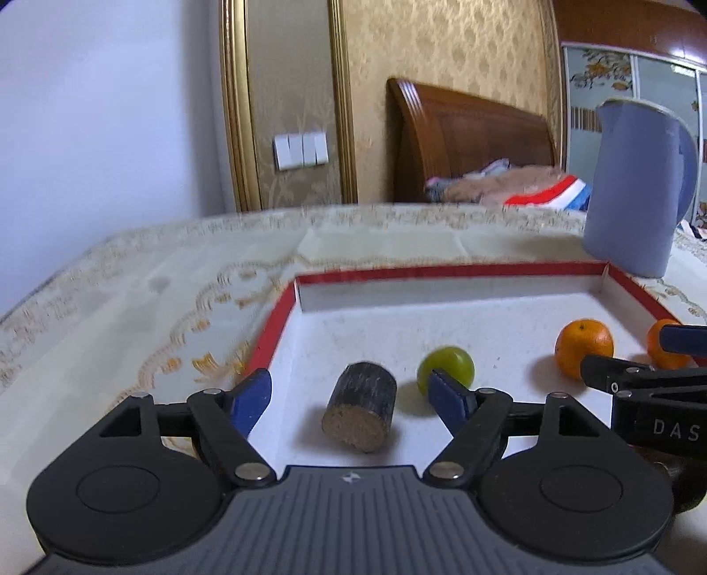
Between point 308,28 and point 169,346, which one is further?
point 308,28

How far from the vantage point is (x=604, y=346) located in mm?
163

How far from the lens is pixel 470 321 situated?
0.253 m

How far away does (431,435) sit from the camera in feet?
0.539

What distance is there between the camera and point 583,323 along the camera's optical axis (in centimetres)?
18.2

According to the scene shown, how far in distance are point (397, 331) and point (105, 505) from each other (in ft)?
0.743

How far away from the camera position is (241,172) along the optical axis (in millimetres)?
783

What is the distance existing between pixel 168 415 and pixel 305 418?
106 mm

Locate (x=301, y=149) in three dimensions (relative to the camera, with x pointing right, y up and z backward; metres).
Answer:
(-0.140, 0.415, -0.877)

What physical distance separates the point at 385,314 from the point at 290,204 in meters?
0.744

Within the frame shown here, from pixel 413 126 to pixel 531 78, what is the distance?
65.30 inches

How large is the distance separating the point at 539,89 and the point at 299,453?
2866 mm

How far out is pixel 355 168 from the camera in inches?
42.64

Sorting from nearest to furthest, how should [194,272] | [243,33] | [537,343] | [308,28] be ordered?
[537,343]
[194,272]
[243,33]
[308,28]

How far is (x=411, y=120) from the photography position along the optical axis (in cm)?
105.7

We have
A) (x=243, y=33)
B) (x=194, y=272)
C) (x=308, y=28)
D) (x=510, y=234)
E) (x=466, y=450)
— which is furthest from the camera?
(x=308, y=28)

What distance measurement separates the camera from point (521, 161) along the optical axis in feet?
5.464

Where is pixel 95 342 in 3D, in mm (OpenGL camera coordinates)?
(-247, -46, -249)

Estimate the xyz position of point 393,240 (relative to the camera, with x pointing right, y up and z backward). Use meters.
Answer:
(0.056, 0.070, -0.424)

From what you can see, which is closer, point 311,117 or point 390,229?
point 390,229

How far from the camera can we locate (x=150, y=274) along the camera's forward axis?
1.252 feet

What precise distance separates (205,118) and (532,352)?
915mm

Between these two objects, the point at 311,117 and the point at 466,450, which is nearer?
the point at 466,450
